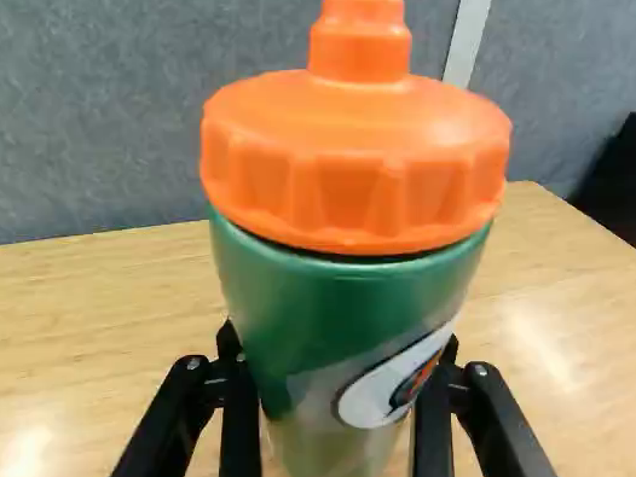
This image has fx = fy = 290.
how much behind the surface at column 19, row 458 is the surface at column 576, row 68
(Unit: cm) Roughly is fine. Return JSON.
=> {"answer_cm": 19}
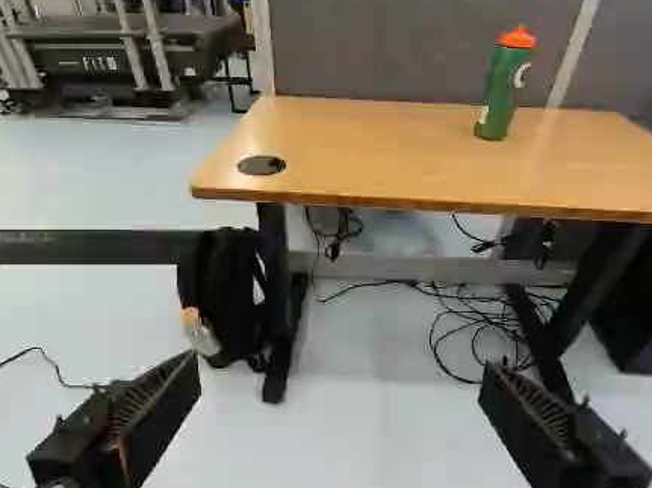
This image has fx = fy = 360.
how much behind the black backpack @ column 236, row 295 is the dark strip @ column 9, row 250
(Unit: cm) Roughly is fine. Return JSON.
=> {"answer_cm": 64}
